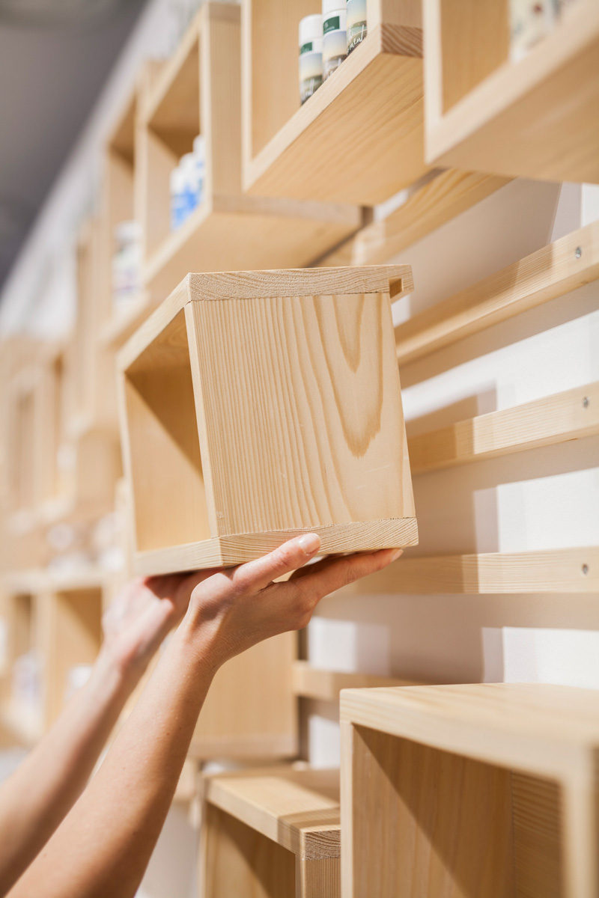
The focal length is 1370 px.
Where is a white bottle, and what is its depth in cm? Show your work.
Pixel: (310, 55)
Endpoints: (303, 102), (311, 15)
Apparent size = sqrt((311 - 303)**2 + (102 - 15)**2) = 87 px
Physical size ~ 8.1 cm
Depth = focal length * physical size / apparent size = 1370 * 8.1 / 87 = 127.6 cm
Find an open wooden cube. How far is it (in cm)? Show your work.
Pixel: (266, 417)
Endpoints: (148, 573), (382, 266)
Apparent size = sqrt((382 - 148)**2 + (573 - 266)**2) = 386 px
Physical size ~ 33.2 cm
Depth = focal length * physical size / apparent size = 1370 * 33.2 / 386 = 117.8 cm
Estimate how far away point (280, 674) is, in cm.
159.3
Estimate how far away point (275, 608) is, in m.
1.154
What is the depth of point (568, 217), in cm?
117.3
